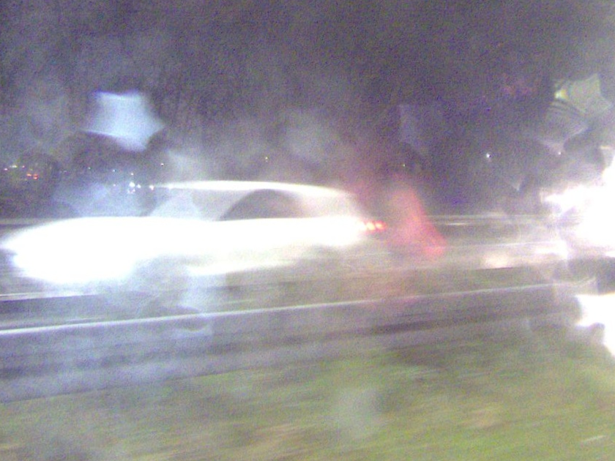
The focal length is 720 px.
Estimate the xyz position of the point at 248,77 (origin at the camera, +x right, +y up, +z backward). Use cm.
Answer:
(-187, 463, -2248)

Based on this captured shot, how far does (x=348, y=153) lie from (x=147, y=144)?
23.9 feet

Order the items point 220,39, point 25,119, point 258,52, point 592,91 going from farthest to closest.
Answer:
point 220,39 → point 592,91 → point 258,52 → point 25,119

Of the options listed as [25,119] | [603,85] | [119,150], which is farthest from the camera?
[603,85]

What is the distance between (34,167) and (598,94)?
90.0 ft

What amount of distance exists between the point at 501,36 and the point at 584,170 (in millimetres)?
7316

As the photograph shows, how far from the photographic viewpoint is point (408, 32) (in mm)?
21350

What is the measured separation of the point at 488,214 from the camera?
2203 centimetres

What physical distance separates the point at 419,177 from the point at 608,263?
1389 inches

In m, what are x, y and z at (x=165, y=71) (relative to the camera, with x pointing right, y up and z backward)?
(-7.84, 8.45, -38.84)

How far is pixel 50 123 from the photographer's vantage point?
19.3 metres

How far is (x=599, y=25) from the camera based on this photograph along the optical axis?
105 feet

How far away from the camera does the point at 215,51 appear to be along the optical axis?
47.2 m

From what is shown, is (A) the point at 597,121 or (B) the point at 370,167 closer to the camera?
(B) the point at 370,167

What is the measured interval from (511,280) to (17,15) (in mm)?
41820

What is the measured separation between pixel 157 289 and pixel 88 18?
92.4 ft

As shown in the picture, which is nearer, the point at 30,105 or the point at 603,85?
the point at 30,105

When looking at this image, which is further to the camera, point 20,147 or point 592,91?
point 592,91

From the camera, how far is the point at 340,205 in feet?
30.1

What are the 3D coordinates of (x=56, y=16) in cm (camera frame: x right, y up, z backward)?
(-1412, 1151, -3884)

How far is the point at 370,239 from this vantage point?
30.9ft

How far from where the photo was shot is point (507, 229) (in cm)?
2631

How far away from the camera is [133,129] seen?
67.8 feet
